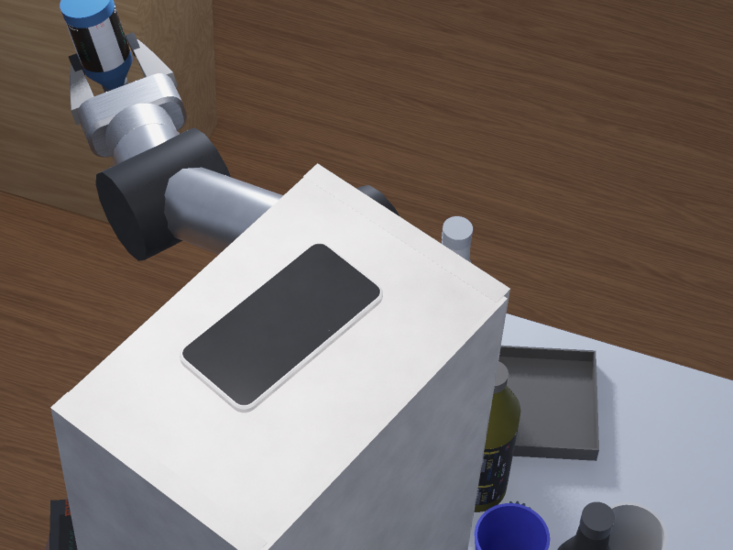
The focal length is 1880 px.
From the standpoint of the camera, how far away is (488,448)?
185.1cm

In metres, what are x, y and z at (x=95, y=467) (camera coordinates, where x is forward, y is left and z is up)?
(1.361, 0.196, -0.140)

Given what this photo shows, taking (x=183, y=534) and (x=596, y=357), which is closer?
(x=183, y=534)

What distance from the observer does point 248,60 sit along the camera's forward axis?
359.1 centimetres

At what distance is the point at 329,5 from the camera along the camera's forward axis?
12.088 feet

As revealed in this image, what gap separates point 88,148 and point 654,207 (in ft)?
3.361

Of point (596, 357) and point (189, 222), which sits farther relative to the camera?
point (596, 357)

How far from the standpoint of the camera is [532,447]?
6.495ft

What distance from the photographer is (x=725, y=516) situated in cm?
196.0

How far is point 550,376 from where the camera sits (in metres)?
2.054

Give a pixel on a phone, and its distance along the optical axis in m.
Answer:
(280, 327), 1.380 m

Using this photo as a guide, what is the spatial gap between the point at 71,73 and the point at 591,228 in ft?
4.836

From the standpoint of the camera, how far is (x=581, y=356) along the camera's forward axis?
205.9 centimetres

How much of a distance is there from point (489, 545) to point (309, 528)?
59.0cm

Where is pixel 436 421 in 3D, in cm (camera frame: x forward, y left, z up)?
(143.6, -5.4, -11.2)

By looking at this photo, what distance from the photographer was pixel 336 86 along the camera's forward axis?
3.558 meters

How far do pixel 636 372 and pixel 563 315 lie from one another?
3.922 feet

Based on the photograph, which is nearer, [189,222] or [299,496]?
[299,496]
